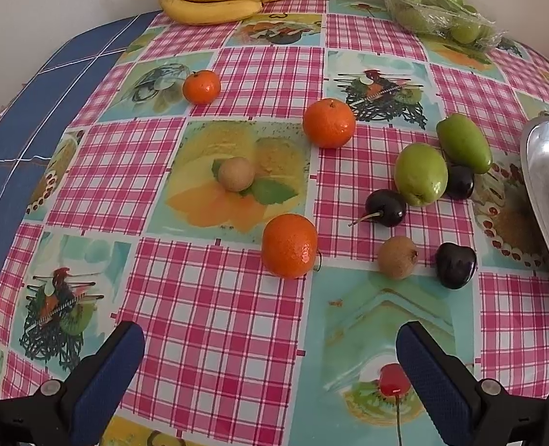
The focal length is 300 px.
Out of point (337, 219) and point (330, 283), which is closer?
point (330, 283)

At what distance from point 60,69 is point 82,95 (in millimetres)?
185

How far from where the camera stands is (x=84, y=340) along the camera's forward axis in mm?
171

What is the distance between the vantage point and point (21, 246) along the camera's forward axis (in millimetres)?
217

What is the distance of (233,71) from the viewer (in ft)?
0.959

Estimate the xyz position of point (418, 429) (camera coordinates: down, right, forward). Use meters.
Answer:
(0.120, 0.086, 0.130)

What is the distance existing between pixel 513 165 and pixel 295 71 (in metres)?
0.237

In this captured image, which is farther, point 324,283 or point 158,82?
point 158,82

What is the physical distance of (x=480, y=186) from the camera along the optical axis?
20.5cm

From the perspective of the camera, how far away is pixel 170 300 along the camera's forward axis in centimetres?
18.3

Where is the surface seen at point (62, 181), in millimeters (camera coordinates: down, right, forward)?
(-45, -217, 248)

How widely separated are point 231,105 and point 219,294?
0.579 feet

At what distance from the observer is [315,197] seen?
21.1 centimetres

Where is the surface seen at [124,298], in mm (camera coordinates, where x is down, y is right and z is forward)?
(52, -105, 185)

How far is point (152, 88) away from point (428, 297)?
0.335m

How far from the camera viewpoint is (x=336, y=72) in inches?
10.93

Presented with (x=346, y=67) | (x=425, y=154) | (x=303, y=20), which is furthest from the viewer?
(x=303, y=20)

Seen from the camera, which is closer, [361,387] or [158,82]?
[361,387]

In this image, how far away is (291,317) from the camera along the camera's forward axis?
17.2cm

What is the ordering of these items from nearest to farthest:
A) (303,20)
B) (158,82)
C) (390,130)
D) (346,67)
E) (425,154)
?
(425,154), (390,130), (346,67), (158,82), (303,20)

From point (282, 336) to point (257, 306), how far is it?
0.078ft

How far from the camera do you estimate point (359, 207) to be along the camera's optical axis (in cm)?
20.4

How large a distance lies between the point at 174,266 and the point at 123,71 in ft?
0.992
